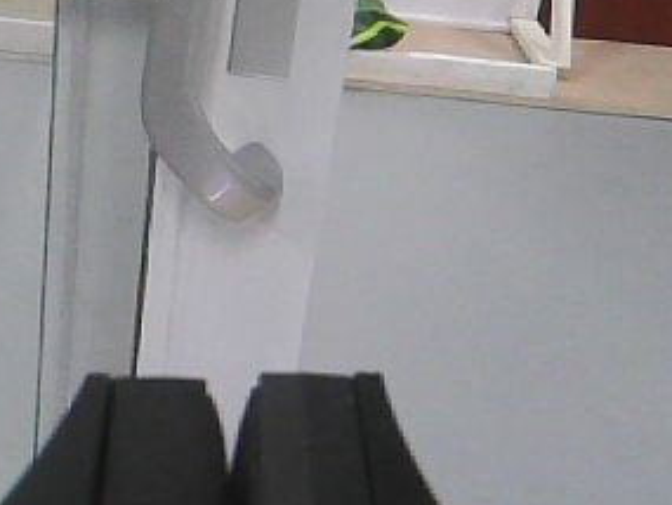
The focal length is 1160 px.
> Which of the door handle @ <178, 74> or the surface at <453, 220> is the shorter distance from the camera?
the door handle @ <178, 74>
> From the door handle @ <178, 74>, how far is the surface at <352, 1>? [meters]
around 0.083 meters
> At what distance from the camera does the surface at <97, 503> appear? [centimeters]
around 9.3 centimeters
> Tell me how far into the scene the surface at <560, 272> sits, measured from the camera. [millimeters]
around 2126 millimeters
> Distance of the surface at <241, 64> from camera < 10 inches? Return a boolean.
false
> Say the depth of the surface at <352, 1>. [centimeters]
around 46.5 centimeters
